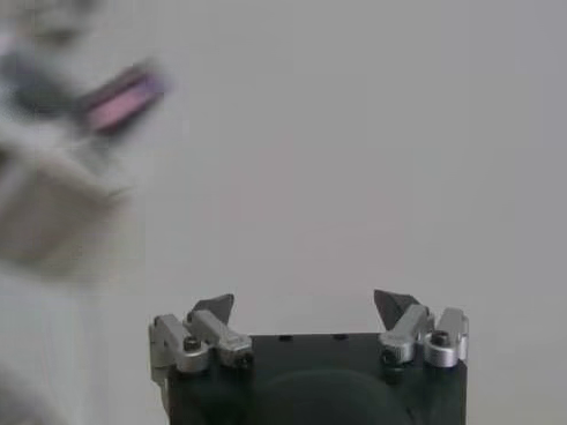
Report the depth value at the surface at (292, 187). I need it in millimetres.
400

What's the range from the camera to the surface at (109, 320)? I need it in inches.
18.6

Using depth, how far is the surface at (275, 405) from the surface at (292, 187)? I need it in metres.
0.297

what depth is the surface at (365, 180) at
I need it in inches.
15.0

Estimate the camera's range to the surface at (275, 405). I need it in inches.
4.6

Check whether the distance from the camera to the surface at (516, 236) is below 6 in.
no

